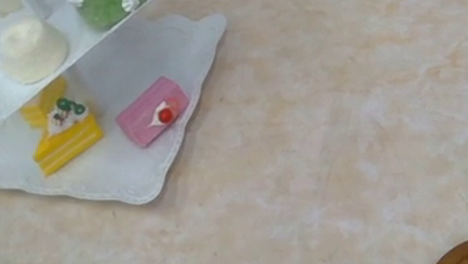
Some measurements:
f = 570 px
- Horizontally speaking, is the pink pastry at 159,104 between the yellow pastry at 74,133 and the right edge of the image?
- Yes
- Suppose someone mistakenly exchanged the positions of the yellow pastry at 74,133 and the pink pastry at 159,104. Would the yellow pastry at 74,133 end up on the right or left of the pink pastry at 159,104 from this camera's view?
- Right
